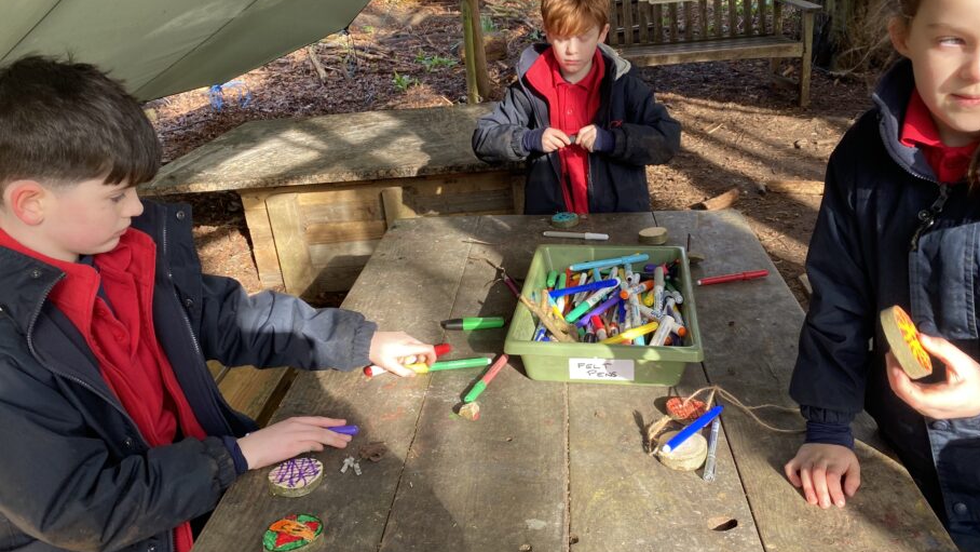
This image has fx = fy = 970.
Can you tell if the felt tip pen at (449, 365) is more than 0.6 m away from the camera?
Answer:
Yes.
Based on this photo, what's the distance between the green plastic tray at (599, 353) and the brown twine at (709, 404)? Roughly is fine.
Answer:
0.2 m.
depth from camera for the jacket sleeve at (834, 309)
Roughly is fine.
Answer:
1.4 m.
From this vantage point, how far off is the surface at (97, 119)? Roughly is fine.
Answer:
1.4 m.
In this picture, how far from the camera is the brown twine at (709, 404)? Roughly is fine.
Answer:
1.4 m.
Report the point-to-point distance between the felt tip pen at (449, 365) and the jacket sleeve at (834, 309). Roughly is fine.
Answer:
0.6 m.
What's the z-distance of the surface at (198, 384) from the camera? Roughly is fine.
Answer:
1.5 m.
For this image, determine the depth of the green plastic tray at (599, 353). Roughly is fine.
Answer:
1.4 m.
